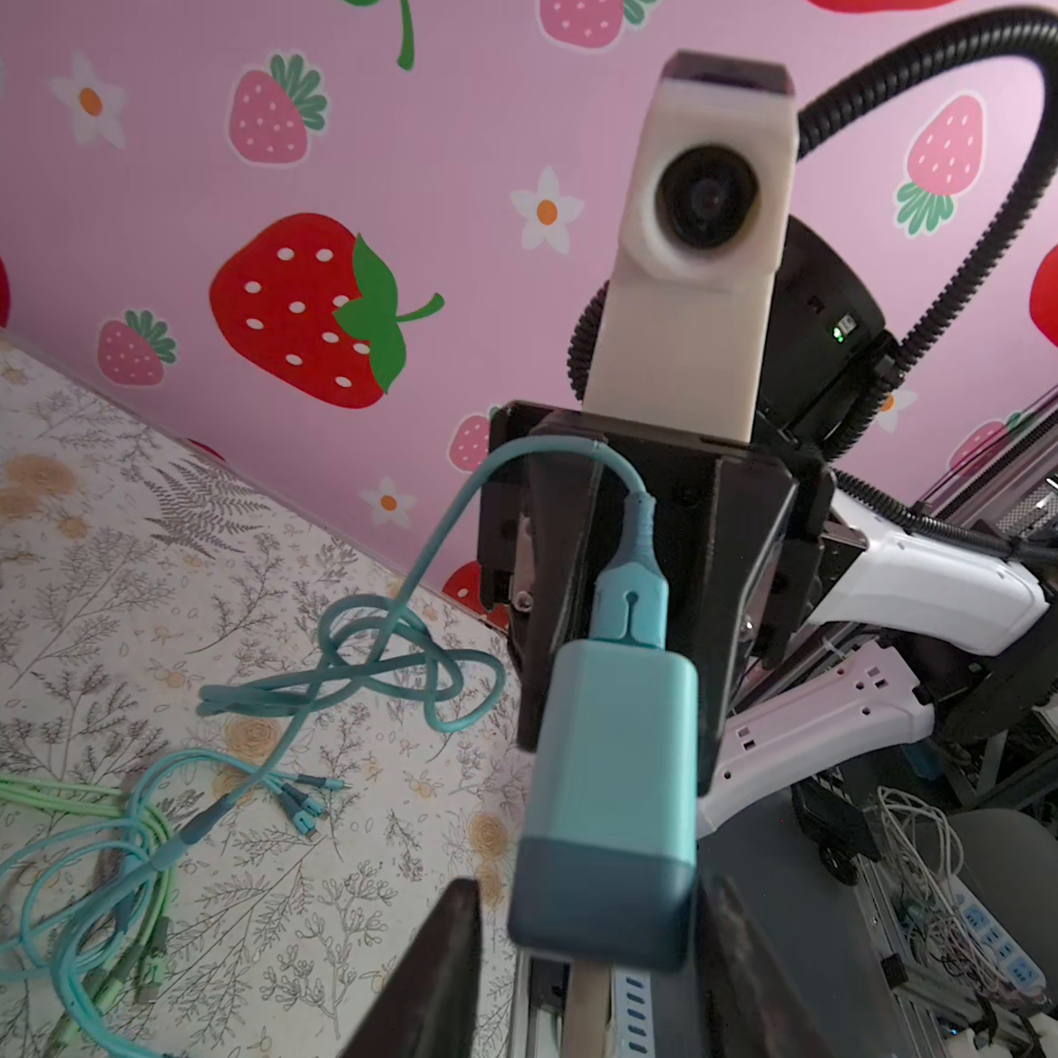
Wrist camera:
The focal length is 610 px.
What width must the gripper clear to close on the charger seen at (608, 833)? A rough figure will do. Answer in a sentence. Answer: It measures about 24 millimeters.
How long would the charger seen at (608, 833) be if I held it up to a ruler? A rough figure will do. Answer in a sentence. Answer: I make the charger seen at (608, 833) about 70 millimeters.
